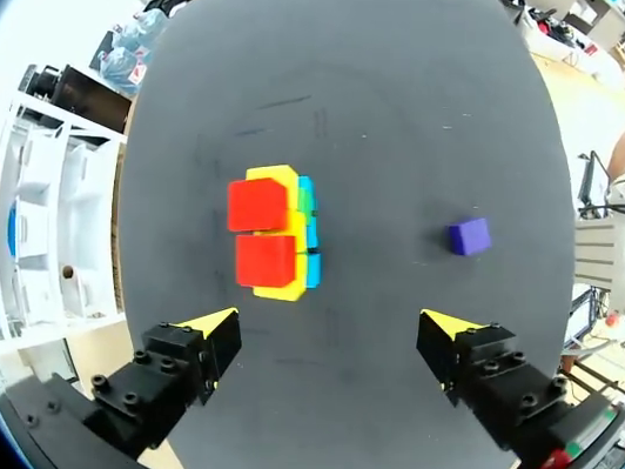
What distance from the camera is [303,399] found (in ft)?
0.830

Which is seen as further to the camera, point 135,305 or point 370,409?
point 135,305

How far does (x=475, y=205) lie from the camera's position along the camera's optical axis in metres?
0.219

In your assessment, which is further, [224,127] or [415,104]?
[224,127]

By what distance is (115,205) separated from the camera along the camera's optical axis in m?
1.204

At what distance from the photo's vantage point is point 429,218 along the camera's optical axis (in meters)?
0.230

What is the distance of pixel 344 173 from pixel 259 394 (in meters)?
0.288

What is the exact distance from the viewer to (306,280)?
0.217 metres

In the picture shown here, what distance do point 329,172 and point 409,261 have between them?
4.84 inches

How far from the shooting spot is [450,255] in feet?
0.738

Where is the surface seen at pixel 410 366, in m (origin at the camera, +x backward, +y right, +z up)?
(-0.230, 0.105, -0.147)

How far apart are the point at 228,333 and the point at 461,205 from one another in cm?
24.0

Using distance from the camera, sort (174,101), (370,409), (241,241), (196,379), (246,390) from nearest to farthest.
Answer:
(196,379), (241,241), (370,409), (246,390), (174,101)

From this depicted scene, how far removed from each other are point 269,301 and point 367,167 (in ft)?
0.581

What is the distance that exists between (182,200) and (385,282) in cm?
26.5

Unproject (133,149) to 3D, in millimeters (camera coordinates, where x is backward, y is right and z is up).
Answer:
(-317, -304, 136)

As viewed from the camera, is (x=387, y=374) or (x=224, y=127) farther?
(x=224, y=127)

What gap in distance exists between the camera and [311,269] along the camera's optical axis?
22.8cm

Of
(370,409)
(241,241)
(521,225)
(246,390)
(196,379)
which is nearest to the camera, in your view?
(196,379)

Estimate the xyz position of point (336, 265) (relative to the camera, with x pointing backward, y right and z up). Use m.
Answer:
(-0.249, 0.024, -0.031)

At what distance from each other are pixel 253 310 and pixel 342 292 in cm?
10.4

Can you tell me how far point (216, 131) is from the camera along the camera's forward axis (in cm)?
28.1

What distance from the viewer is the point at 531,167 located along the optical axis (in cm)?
20.2
